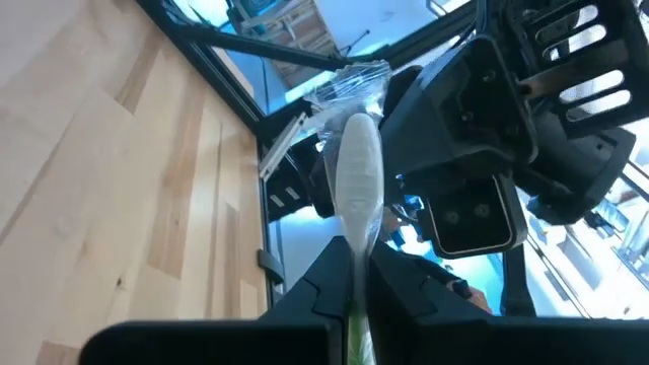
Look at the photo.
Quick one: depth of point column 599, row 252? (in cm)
345.3 cm.
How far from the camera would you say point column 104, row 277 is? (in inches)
9.1 in.
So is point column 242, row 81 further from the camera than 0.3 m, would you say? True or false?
True.
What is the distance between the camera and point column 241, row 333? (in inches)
1.4 in.
